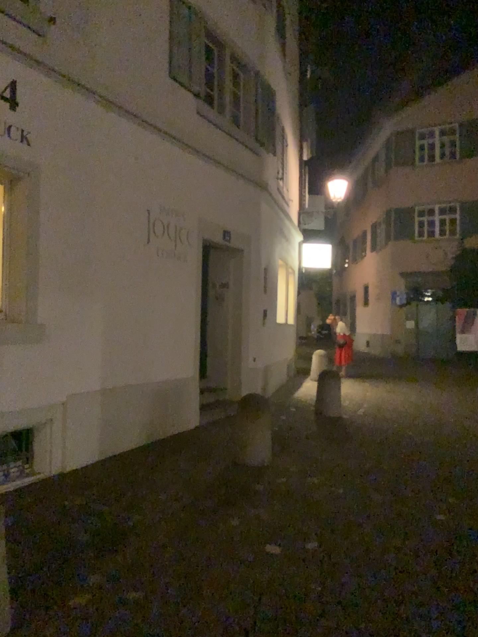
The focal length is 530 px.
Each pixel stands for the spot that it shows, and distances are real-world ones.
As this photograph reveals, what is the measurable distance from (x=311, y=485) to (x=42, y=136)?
3.78m

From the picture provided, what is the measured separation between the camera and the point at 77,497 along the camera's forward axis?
4.15 m

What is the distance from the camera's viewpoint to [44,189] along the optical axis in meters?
4.55

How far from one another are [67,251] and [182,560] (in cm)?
285

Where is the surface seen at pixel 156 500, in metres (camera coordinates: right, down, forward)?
(-0.64, 1.48, 4.14)

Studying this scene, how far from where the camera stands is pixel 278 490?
4441 mm

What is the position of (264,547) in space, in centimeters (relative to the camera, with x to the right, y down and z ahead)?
(17, 151, 338)

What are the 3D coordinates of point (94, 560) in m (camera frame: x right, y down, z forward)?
(-0.86, 1.49, 3.16)

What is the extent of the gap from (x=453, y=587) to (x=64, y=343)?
11.5 feet

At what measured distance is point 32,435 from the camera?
14.9 ft

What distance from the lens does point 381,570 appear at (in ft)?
10.5

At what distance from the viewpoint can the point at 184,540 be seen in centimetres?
344

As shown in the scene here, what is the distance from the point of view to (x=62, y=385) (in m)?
4.71

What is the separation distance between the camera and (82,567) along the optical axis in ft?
10.0

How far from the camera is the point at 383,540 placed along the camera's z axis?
142 inches
